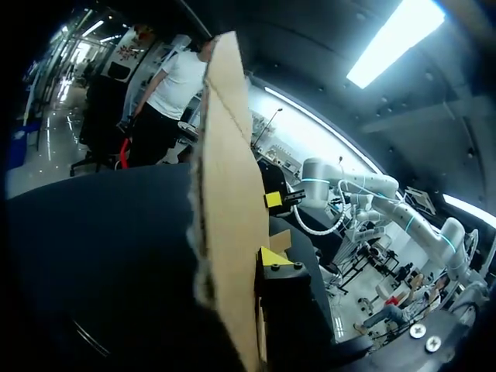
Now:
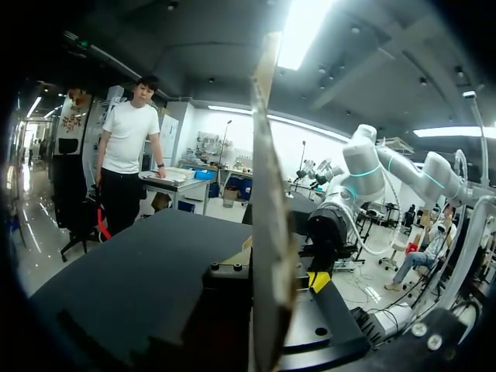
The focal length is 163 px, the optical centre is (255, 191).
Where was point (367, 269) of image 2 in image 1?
[346, 301]
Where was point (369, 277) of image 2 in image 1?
[344, 309]
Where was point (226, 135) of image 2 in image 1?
[272, 120]
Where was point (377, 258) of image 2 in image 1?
[359, 295]
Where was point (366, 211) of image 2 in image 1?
[370, 247]
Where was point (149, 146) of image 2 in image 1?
[196, 101]
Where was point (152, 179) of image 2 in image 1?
[190, 131]
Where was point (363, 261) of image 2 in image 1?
[345, 292]
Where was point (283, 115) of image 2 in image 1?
[331, 125]
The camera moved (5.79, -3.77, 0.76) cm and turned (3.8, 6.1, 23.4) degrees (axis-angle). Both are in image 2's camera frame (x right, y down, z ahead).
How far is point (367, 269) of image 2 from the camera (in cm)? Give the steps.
Match in image 1: (346, 301)
Lens distortion: too large to triangulate
Depth by eye ~ 169.9 cm
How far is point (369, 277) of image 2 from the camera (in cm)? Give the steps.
Match in image 1: (344, 309)
Lens distortion: too large to triangulate
Depth by eye ~ 150.9 cm
